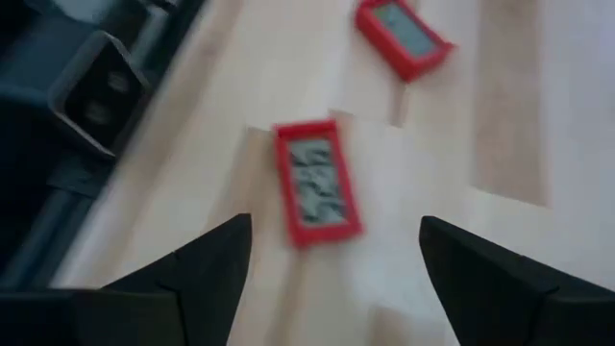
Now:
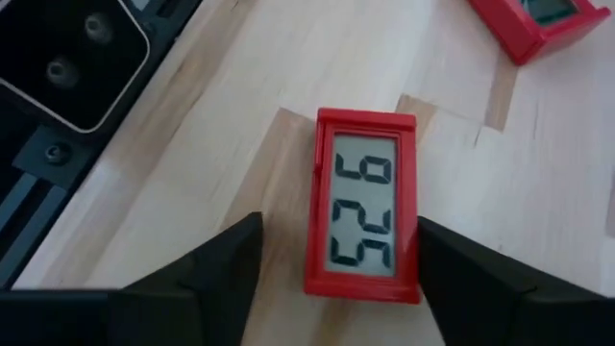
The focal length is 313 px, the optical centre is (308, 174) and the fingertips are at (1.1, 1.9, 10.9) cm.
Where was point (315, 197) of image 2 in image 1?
[282, 181]
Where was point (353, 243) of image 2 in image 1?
[314, 207]
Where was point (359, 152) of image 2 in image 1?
[306, 149]
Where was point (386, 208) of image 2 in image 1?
[331, 180]
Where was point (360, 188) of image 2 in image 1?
[311, 172]
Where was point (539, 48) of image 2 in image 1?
[415, 71]
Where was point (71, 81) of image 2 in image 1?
[106, 118]
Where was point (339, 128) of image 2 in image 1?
[290, 137]
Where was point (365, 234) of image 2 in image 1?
[321, 200]
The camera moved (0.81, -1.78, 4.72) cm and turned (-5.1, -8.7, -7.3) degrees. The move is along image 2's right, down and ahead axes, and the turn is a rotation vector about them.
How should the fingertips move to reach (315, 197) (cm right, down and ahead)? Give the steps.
Same point in image 1: (282, 181)
Lens distortion: small
With the camera's turn undone = (282, 181) rotated by (5.1, 8.7, 7.3) degrees = (331, 153)
Parallax in y = 153 - 197 = -44 px
Pixels from centre = 153 - 174 = -21 px
Depth = (focal length * move down - pixels from centre * move ahead) / parallax = (313 * (-1.78) - (-21) * 4.72) / (-44) = (-557.14 - (-99.12)) / (-44) = -458.02 / (-44) = 10.4 cm
Right of the camera = (x - centre x) * depth / focal length = (315 - 308) * 10.4 / 313 = 0.2 cm
Down from the camera = (y - centre y) * depth / focal length = (197 - 174) * 10.4 / 313 = 0.8 cm
Offset = (right, down, depth) - fingertips = (0.2, 0.8, 10.4) - (1.1, 1.9, 10.9) = (-0.9, -1.1, -0.5) cm
Would closing now pinch that exact spot? maybe
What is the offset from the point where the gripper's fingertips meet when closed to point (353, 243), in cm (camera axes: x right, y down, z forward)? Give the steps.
Same point in image 1: (314, 207)
Lens distortion: small
With the camera's turn undone = (314, 207) rotated by (5.1, 8.7, 7.3) degrees = (359, 183)
Parallax in y = 183 - 243 = -60 px
Pixels from centre = 183 - 174 = 9 px
Depth = (focal length * move down - pixels from centre * move ahead) / parallax = (313 * (-1.78) - 9 * 4.72) / (-60) = (-557.14 - 42.48) / (-60) = -599.62 / (-60) = 10.0 cm
Right of the camera = (x - centre x) * depth / focal length = (353 - 308) * 10.0 / 313 = 1.4 cm
Down from the camera = (y - centre y) * depth / focal length = (243 - 174) * 10.0 / 313 = 2.2 cm
Offset = (right, down, depth) - fingertips = (1.4, 2.2, 10.0) - (1.1, 1.9, 10.9) = (0.3, 0.3, -0.9) cm
Would closing now pinch that exact spot? yes
